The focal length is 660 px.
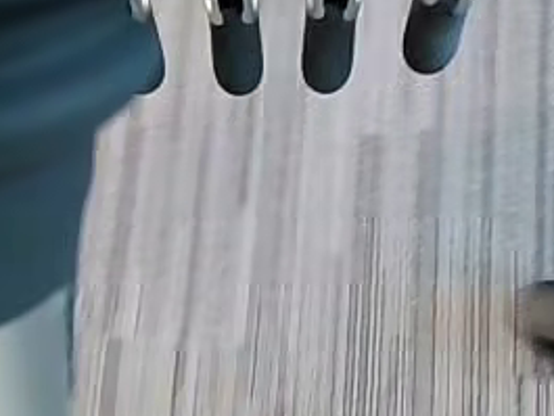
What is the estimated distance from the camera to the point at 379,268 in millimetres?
694

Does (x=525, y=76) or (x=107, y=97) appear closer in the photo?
(x=107, y=97)

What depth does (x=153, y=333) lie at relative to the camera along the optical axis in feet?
2.636

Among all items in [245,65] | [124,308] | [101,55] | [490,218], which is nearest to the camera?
[101,55]

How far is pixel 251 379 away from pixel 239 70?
592 mm

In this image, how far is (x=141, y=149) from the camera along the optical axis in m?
0.880

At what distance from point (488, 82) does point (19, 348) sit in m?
0.680

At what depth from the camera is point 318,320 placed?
0.710 m

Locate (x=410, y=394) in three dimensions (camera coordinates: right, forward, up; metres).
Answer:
(0.129, 0.656, -0.180)

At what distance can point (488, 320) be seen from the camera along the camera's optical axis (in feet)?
2.101

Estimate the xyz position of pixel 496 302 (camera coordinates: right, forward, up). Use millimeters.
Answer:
(203, 641, -88)

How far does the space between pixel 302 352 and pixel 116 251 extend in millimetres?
300

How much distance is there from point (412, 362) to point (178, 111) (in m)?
0.432

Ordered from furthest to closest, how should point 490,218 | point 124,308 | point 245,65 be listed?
1. point 124,308
2. point 490,218
3. point 245,65

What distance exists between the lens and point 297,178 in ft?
2.489

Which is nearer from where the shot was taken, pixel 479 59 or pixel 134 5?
pixel 134 5

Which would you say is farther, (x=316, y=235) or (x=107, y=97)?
(x=316, y=235)

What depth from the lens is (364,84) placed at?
745 millimetres

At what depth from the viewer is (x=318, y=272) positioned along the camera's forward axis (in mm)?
722

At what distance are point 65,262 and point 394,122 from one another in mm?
678

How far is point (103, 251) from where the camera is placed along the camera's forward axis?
2.865 ft

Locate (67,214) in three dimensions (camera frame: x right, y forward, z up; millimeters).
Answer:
(-21, 64, -1)

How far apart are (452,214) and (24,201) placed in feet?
2.140
